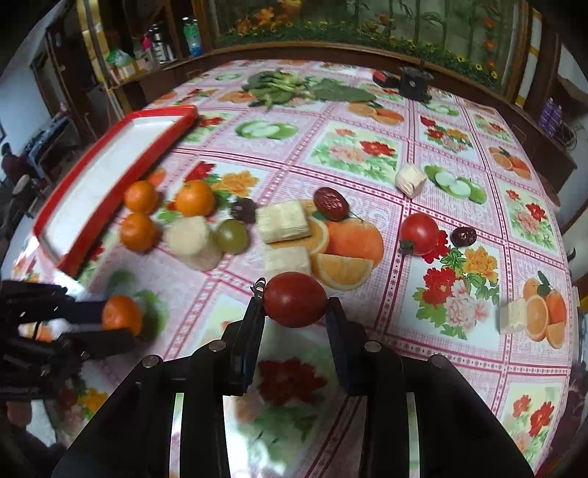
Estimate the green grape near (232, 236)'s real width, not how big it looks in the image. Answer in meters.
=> 0.025 meters
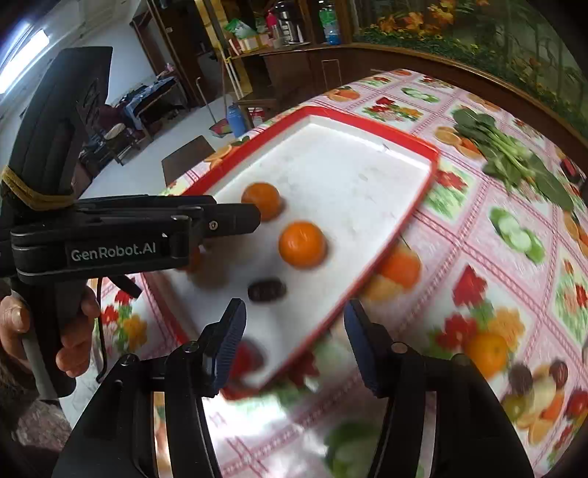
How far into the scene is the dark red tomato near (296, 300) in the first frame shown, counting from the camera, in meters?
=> 0.105 meters
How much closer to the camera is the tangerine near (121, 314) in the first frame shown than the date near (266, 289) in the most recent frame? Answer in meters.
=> 0.052 meters
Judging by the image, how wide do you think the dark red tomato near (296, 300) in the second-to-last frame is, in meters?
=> 0.032 meters
